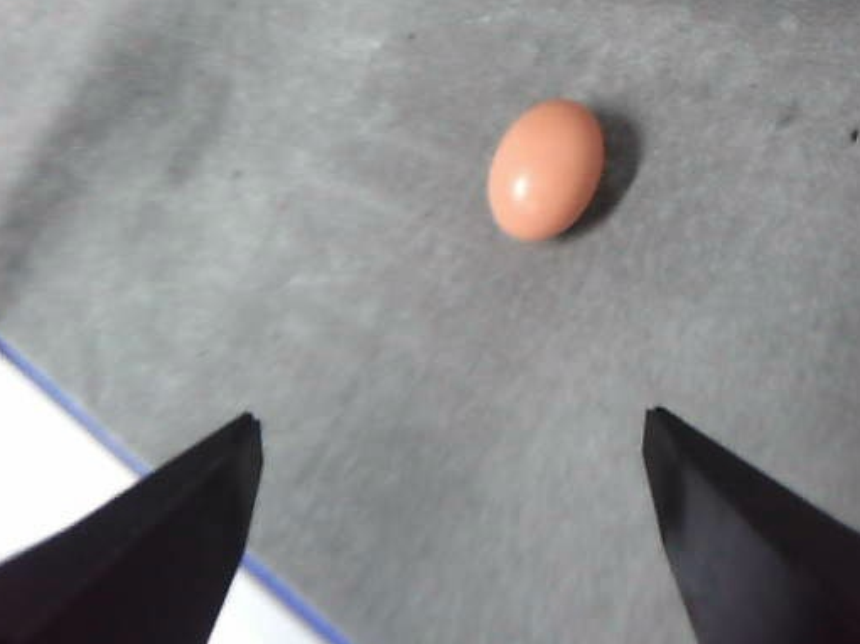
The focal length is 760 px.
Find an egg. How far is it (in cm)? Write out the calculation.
Pixel: (545, 174)
Opposite edges: (512, 236), (579, 103)
Span in the image = sqrt((579 - 512)^2 + (236 - 103)^2) = 149 px
Actual span: about 5.8 cm
Distance from the camera = focal length * actual span / span in the image = 760 * 5.8 / 149 = 29.6 cm
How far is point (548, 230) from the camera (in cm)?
29.5
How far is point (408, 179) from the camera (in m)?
0.366
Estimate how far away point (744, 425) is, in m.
0.263
